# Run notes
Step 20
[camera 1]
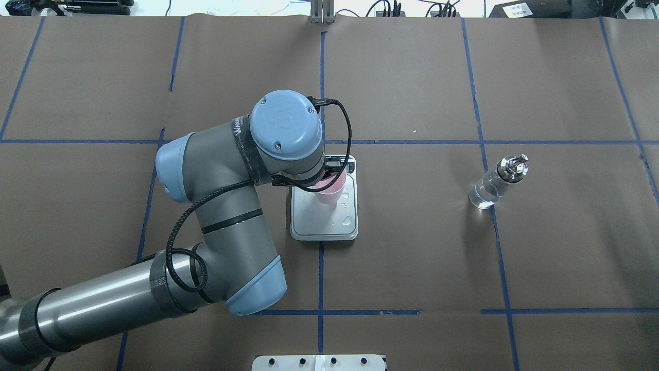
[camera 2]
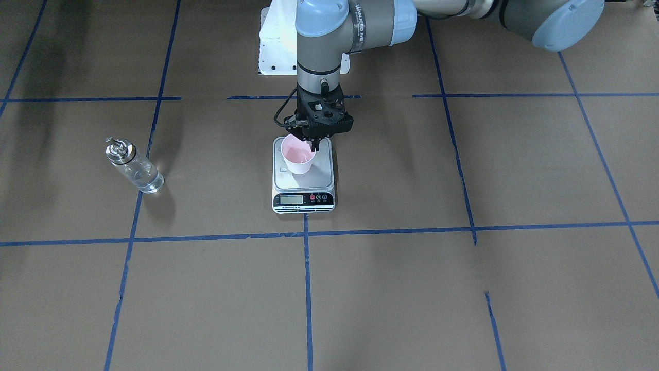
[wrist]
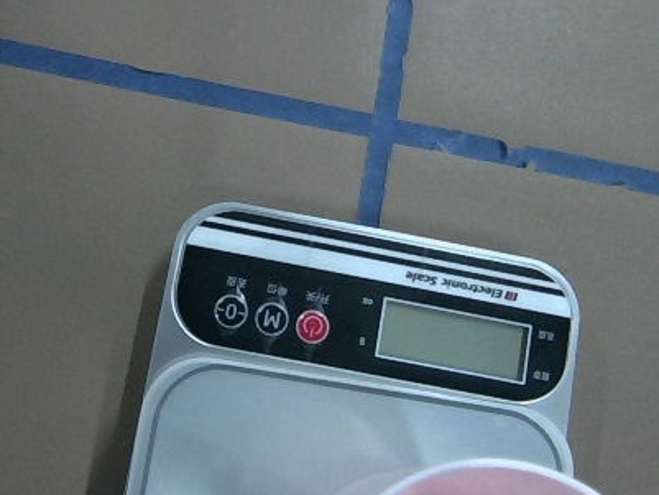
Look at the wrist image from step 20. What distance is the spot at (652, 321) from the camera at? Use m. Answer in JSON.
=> {"estimate_m": 0.311}
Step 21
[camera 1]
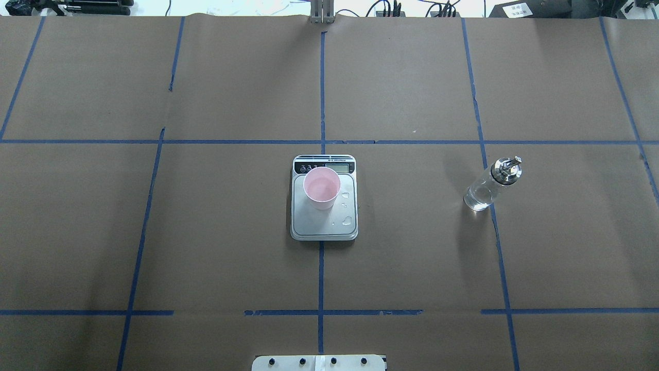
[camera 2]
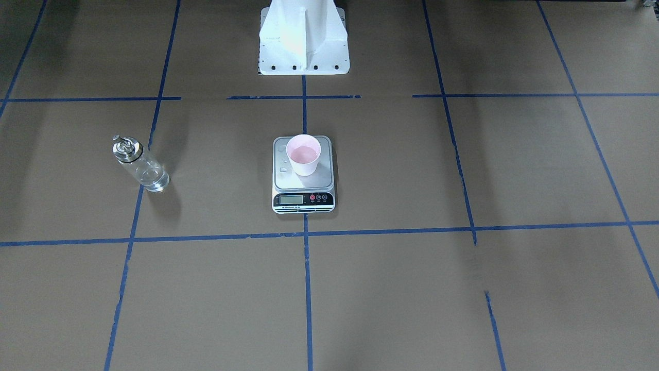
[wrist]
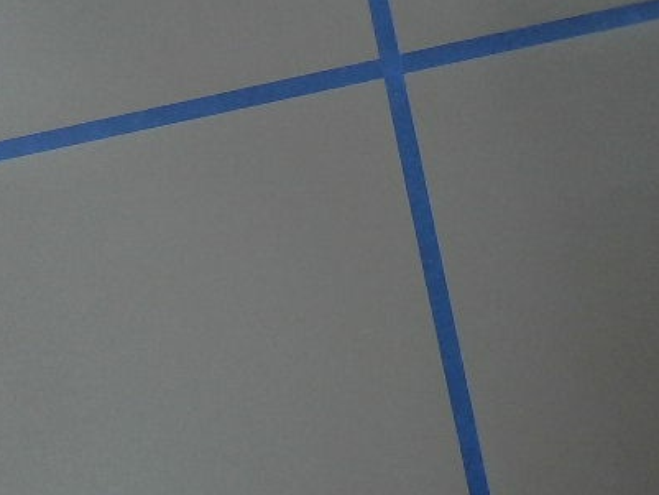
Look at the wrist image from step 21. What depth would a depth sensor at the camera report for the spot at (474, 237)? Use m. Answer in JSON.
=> {"estimate_m": 0.389}
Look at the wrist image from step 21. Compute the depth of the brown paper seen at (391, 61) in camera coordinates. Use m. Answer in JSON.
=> {"estimate_m": 0.385}
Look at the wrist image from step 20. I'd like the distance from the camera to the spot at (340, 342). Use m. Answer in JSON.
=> {"estimate_m": 0.271}
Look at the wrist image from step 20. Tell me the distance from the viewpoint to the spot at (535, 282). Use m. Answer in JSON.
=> {"estimate_m": 0.286}
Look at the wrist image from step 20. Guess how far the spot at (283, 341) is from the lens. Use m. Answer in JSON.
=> {"estimate_m": 0.268}
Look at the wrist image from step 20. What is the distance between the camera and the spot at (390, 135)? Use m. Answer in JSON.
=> {"estimate_m": 0.302}
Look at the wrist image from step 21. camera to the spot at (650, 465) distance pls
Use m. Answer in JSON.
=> {"estimate_m": 0.394}
